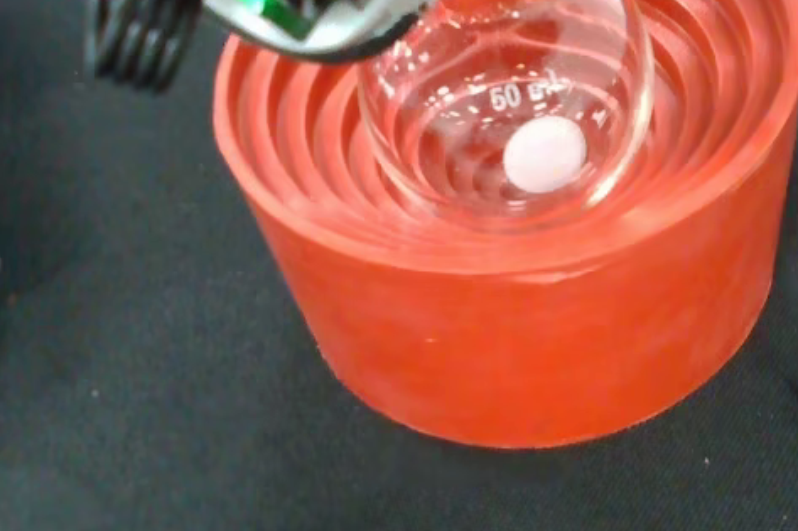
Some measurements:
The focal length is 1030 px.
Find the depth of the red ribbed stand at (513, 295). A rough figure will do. Depth: 14 cm.
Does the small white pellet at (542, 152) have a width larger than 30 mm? No
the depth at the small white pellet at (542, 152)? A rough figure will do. That's 16 cm.
